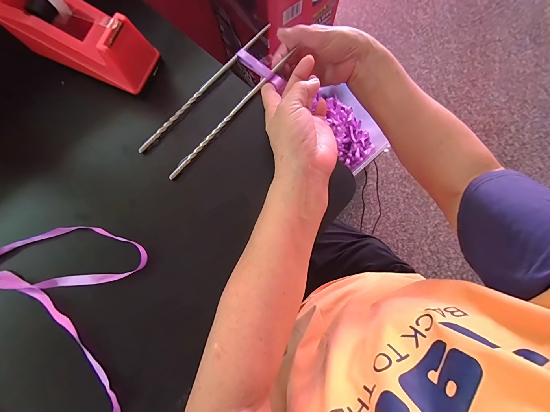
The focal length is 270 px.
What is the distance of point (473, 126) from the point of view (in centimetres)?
115.5

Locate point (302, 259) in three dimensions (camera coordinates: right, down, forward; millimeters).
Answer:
(27, 51, 255)

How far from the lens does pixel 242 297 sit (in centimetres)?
23.6

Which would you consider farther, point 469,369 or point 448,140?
point 448,140

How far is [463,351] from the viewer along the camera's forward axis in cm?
19.7

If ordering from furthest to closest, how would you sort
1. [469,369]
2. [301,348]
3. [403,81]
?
[301,348]
[403,81]
[469,369]

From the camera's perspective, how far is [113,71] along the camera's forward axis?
0.294m

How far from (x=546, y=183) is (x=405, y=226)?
2.070 ft

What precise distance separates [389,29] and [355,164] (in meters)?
0.913

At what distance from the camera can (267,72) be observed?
12.80 inches

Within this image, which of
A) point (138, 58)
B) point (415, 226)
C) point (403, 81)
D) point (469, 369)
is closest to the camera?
point (469, 369)

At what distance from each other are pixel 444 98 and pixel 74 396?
147.1 centimetres

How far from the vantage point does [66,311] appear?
29.1 cm

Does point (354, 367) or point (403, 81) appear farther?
point (403, 81)

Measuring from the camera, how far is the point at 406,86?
1.115 ft

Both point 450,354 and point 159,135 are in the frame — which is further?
point 159,135

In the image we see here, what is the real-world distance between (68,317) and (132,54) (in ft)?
0.957

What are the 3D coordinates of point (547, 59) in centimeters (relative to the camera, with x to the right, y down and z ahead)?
(124.5, -66.8, 123.3)

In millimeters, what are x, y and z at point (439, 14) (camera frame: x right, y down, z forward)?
(778, -908, 1277)

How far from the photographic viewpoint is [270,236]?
240mm

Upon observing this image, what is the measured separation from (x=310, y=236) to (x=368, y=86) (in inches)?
8.82

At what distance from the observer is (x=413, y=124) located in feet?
1.125

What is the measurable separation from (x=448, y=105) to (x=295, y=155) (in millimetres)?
1233
